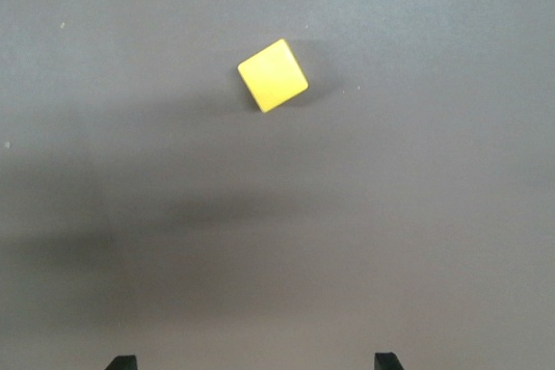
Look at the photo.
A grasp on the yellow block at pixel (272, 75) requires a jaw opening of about 5.1 cm.
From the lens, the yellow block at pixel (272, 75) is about 38.0 cm away.
